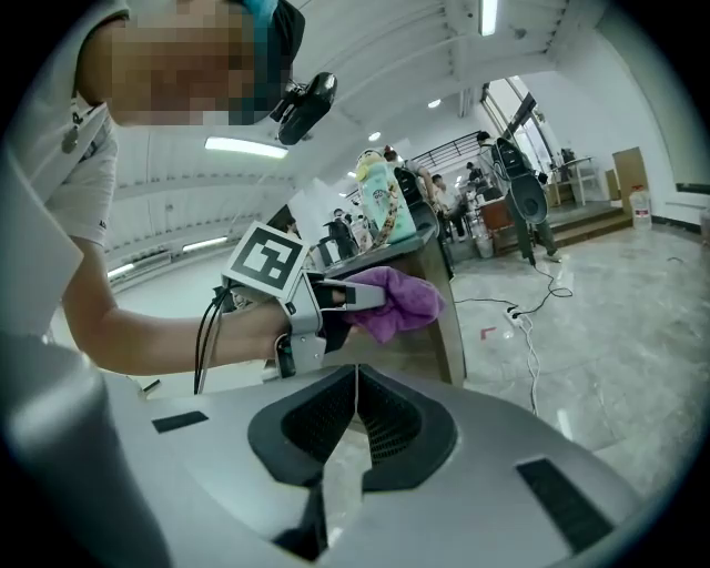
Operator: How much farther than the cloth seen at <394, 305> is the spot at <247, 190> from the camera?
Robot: About 8.7 ft further away.
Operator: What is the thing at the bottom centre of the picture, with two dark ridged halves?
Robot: It looks like the gripper's pair of black jaws.
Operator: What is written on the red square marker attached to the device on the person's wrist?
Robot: The marker isn't red; it's black and white.
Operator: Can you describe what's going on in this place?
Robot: A person in a white top is holding a purple cloth beside a table, with a metal device strapped around their wrist and hand. The room is large and bright, with a white ceiling, strip lights and a shiny pale floor. Other people and some equipment can be seen in the background, and cables run across the floor.
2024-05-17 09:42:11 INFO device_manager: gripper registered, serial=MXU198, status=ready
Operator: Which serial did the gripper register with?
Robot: MXU198
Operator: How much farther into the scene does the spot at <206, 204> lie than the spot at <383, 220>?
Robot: The gap is 7.1 ft.
